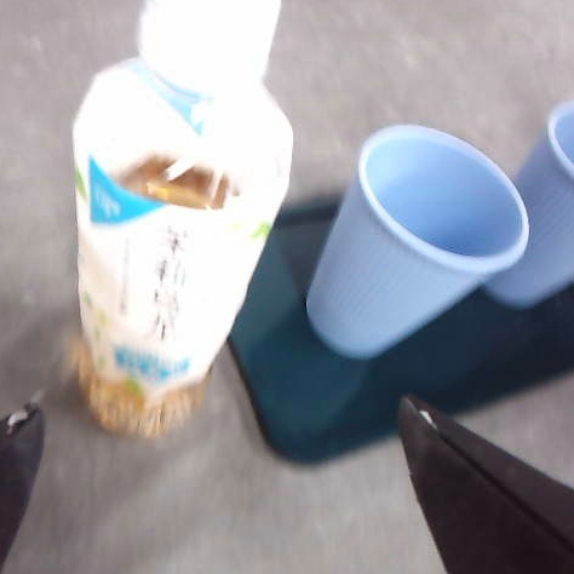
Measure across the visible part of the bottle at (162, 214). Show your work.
Actual size ≈ 6.1 cm
Edges: (76, 214), (275, 214)
Apparent size = 275 - 76 = 199 px
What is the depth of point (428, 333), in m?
0.34
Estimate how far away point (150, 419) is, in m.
0.26
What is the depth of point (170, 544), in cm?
25.3
